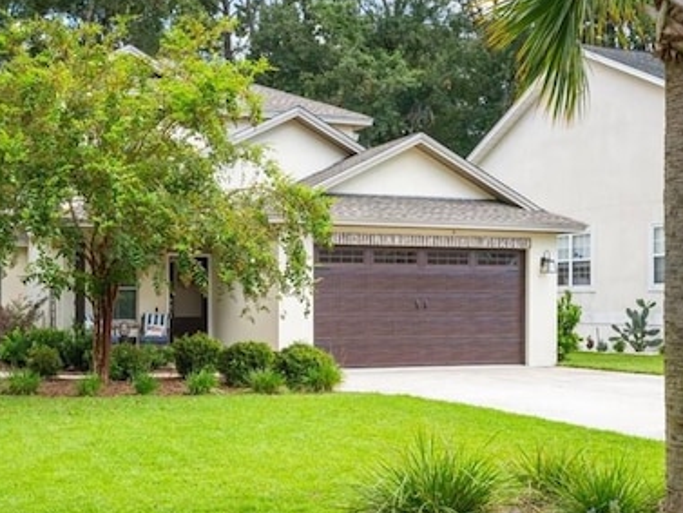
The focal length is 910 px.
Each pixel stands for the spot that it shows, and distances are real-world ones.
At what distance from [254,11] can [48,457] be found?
33109 mm

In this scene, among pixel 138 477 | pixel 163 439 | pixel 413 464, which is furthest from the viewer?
pixel 163 439

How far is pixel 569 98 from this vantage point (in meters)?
6.05

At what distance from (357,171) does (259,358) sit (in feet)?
18.3

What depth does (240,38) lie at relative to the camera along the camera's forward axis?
3795cm

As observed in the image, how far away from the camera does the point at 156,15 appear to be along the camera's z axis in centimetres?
3189

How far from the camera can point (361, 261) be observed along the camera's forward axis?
16.4 meters

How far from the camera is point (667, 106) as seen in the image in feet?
16.9

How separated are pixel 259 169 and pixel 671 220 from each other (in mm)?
8986

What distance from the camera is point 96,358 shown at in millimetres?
12729

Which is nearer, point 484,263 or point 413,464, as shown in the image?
point 413,464

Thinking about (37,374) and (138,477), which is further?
(37,374)

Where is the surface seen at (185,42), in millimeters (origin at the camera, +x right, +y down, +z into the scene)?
(-2045, -2798, 11938)

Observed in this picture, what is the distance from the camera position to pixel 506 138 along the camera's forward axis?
25814mm

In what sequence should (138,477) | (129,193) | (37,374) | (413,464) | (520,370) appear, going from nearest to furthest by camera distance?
(413,464), (138,477), (129,193), (37,374), (520,370)

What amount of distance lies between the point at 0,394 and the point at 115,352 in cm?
204

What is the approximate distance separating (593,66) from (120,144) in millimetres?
14661

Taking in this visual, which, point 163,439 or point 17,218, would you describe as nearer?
point 163,439

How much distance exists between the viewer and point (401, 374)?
51.6ft

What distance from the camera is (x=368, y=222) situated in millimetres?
15997

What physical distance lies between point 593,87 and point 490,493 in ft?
62.4

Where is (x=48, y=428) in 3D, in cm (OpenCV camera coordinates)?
(-299, 175, 900)

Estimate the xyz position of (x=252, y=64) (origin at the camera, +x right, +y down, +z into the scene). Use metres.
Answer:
(-1.16, -2.48, 11.86)
